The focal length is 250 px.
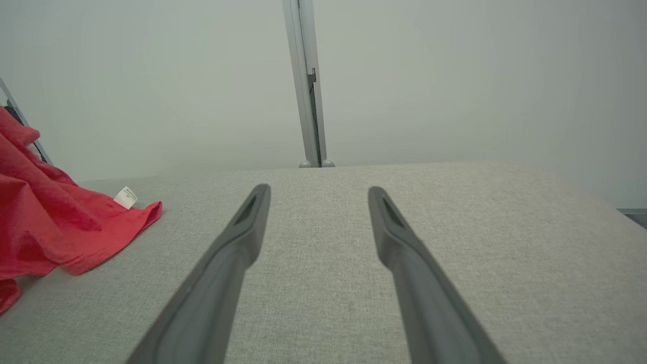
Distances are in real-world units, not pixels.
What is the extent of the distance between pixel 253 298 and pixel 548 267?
265 millimetres

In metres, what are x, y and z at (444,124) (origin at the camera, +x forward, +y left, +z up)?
(0.644, -0.318, 0.141)

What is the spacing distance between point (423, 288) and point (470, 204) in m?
0.28

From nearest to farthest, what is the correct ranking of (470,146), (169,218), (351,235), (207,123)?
(351,235) < (169,218) < (470,146) < (207,123)

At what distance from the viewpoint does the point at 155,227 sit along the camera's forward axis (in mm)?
316

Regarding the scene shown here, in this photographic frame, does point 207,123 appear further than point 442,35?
Yes

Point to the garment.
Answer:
[56,222]

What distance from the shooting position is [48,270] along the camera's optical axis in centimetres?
26.0

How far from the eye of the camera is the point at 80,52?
66.3 cm

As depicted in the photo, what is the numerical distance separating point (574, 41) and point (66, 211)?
95.5cm

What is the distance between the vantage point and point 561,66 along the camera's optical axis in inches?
21.26

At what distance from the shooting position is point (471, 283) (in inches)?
8.21

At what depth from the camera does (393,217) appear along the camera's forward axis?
0.297ft

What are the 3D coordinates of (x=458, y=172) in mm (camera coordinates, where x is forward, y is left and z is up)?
(379, -209, 9)

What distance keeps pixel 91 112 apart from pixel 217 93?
44.6 cm

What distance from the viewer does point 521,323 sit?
17.6 centimetres

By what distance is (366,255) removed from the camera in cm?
24.4

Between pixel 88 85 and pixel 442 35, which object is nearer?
pixel 442 35
